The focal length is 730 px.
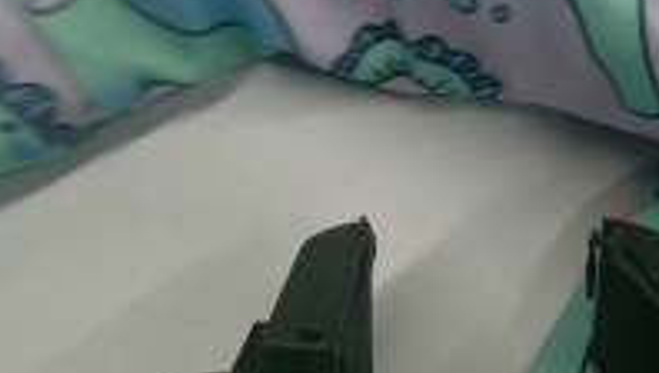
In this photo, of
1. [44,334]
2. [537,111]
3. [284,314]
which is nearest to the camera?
[284,314]

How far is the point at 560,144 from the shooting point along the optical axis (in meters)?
0.137

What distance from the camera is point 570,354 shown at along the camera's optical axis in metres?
0.109

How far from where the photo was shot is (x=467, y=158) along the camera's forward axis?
0.135 m

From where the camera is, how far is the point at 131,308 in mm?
119

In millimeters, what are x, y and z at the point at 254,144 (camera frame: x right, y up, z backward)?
(-13, 7, -135)

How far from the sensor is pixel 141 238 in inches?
4.92

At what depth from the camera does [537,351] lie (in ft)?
0.381

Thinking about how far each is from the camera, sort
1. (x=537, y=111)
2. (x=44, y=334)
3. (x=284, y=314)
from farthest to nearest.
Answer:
(x=537, y=111)
(x=44, y=334)
(x=284, y=314)

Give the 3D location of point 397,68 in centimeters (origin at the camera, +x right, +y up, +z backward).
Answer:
(1.4, 2.3, -14.0)

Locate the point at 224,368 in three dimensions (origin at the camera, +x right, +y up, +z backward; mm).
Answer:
(-16, -29, -114)

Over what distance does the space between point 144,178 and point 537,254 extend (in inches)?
2.77

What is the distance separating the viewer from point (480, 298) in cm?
12.1

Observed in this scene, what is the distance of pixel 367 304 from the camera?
91mm

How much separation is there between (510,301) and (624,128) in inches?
1.50

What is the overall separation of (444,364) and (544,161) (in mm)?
45

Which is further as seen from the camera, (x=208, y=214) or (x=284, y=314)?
(x=208, y=214)

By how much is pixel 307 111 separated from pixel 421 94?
0.88 inches

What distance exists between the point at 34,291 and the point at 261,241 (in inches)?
1.43

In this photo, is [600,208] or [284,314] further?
[600,208]

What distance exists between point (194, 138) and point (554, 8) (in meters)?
0.068

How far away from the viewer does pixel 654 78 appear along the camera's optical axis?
119 millimetres

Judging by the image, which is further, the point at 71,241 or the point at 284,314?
the point at 71,241
